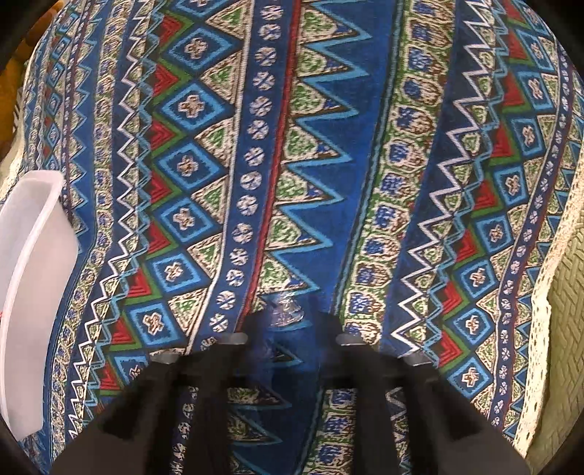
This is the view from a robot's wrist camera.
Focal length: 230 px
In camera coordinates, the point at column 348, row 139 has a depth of 10.2 centimetres.
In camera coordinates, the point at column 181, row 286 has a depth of 12.6 centimetres.
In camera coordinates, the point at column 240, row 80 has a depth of 9.2 centimetres.
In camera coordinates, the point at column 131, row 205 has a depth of 13.2 centimetres.
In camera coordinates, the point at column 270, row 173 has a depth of 11.7 centimetres.
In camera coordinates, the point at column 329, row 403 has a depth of 9.3 centimetres.
